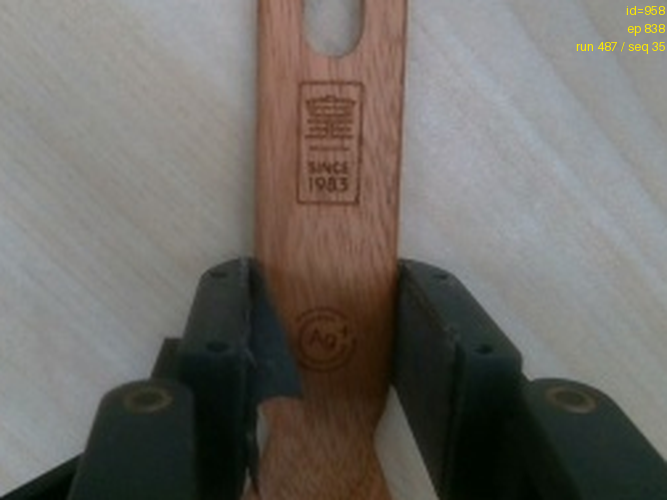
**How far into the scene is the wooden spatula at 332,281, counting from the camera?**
~93 millimeters

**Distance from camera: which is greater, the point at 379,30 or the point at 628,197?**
The point at 628,197

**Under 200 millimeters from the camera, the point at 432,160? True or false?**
True

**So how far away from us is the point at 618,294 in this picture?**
~129 millimeters

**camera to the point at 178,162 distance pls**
~112 millimeters

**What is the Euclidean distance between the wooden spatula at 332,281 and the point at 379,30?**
~39 millimeters

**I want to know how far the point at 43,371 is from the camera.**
~115 millimeters

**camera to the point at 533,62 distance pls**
~118 millimeters

